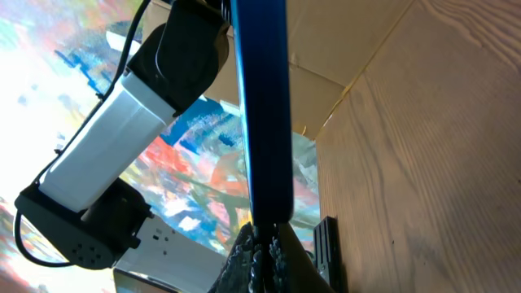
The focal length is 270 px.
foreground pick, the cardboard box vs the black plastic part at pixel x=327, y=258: the black plastic part
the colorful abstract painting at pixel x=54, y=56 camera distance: 81.4 centimetres
